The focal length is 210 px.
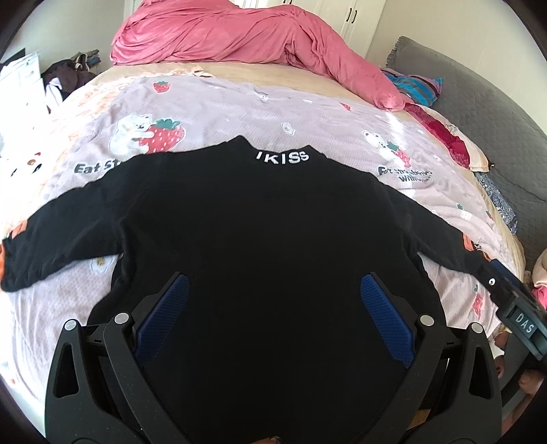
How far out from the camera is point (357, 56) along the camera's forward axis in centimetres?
87.3

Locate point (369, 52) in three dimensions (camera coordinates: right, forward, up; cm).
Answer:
(130.4, 197.0, 224.1)

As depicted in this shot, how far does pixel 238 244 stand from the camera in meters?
0.229

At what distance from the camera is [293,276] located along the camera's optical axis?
219mm

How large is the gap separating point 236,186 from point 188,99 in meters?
0.328

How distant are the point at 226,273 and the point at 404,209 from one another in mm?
328

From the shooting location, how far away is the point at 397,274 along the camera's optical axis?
24.4cm

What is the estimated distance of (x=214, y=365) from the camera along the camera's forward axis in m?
0.140

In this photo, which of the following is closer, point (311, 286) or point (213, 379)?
point (213, 379)

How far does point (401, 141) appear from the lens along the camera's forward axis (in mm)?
568

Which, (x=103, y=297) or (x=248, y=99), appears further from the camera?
(x=248, y=99)

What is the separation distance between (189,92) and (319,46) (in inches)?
35.26

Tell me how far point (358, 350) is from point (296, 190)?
0.742 ft

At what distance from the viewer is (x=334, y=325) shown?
7.45 inches

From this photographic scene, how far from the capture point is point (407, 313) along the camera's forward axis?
6.9 centimetres

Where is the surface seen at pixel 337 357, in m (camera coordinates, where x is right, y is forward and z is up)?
(0.063, 0.166, -0.138)

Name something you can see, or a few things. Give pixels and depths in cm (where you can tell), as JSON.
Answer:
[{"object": "bunched pink duvet", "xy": [239, 37]}, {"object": "lilac strawberry-print sheet", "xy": [212, 113], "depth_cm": 40.3}]

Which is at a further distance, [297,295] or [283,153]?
[283,153]
